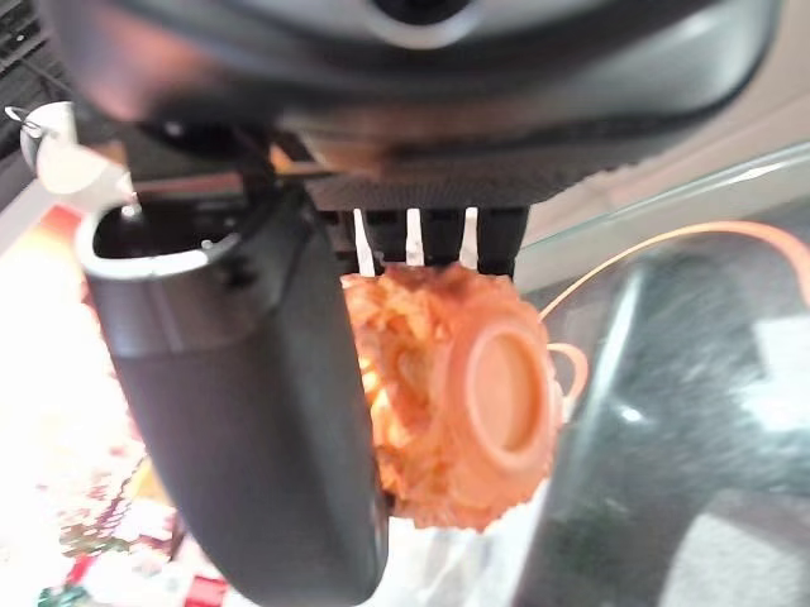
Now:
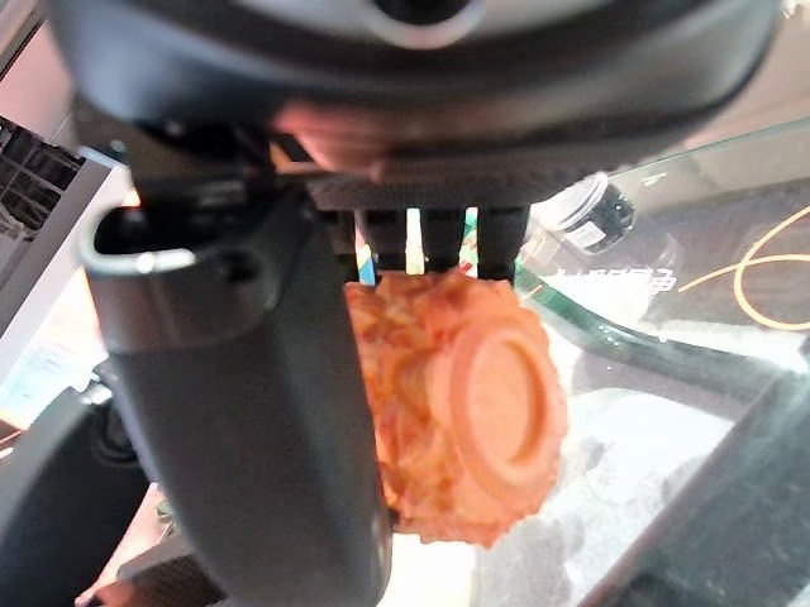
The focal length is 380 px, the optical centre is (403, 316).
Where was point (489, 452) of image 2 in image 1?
moved
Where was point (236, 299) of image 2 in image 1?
on the gripper
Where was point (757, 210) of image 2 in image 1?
hidden
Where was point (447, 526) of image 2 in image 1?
moved
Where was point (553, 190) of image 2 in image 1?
on the gripper
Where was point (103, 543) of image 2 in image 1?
out of view
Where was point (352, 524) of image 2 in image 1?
on the gripper
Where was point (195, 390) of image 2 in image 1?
on the gripper
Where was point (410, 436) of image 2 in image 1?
moved
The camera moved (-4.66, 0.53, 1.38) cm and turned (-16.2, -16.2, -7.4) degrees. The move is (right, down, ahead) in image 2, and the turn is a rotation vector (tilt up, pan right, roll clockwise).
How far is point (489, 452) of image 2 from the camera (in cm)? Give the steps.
Same point in image 1: it moved, so can't triangulate
Depth by eye ≈ 8.8 cm
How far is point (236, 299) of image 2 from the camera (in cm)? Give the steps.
Same point in image 1: it moves with the camera, so can't triangulate
Depth by eye ≈ 4.8 cm
